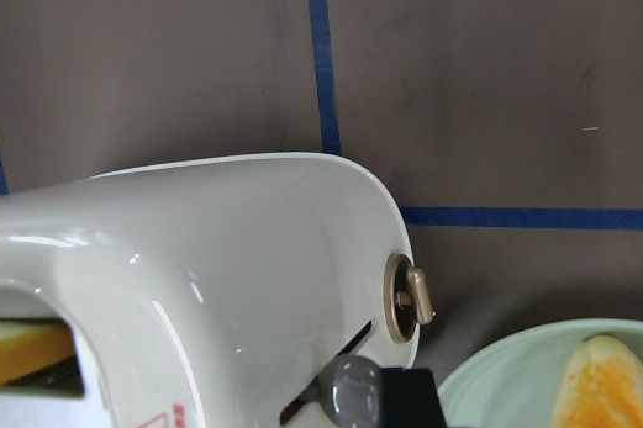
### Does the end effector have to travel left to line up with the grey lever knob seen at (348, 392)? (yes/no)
Yes.

